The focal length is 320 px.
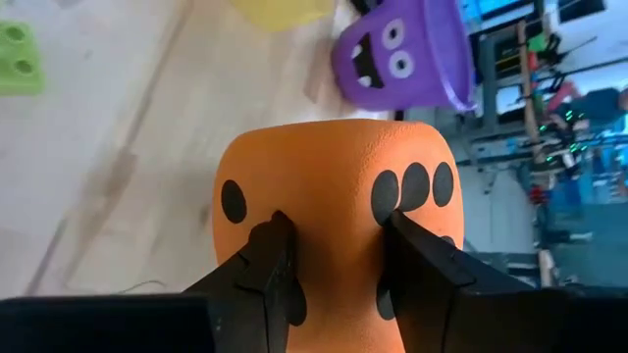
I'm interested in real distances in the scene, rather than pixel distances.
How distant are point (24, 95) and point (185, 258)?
0.136 metres

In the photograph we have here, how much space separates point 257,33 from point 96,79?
0.161 metres

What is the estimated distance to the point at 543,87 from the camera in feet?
10.546

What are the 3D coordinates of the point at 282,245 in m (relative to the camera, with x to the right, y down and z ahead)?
(-0.008, 0.017, 0.079)

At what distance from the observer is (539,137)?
289.9 centimetres

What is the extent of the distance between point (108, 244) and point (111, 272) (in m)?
0.017

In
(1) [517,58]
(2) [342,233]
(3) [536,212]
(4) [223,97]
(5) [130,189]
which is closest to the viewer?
(2) [342,233]

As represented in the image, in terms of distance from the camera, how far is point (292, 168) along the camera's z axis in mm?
97

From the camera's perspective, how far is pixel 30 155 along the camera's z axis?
0.170 metres

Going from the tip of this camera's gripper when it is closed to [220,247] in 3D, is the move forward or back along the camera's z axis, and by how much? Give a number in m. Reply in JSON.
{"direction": "forward", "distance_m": 0.021}

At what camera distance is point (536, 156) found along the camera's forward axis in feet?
10.455

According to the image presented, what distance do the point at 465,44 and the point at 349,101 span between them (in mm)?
166

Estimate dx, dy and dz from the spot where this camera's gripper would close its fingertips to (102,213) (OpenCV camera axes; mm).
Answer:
(-139, 5, 84)

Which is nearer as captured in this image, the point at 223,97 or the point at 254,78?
the point at 223,97

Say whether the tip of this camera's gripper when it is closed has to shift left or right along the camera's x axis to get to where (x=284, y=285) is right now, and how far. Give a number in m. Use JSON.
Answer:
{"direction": "left", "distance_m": 0.018}

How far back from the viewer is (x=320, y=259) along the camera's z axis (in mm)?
92

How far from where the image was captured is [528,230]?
17.300ft

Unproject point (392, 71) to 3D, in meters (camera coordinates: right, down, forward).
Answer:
(0.086, -0.112, 0.345)

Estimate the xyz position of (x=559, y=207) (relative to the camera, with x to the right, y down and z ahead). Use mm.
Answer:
(3465, 456, 4429)

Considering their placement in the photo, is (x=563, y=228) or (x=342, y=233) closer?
(x=342, y=233)

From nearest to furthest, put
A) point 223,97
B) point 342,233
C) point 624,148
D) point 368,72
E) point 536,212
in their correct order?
point 342,233 < point 223,97 < point 368,72 < point 624,148 < point 536,212

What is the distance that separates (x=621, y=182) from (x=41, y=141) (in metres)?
5.517

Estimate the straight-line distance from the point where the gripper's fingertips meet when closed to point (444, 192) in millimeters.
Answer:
42

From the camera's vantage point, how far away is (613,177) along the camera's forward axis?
3.996 meters

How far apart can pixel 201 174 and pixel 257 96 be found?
98 millimetres

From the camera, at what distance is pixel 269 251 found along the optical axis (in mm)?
75

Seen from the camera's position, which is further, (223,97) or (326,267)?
(223,97)
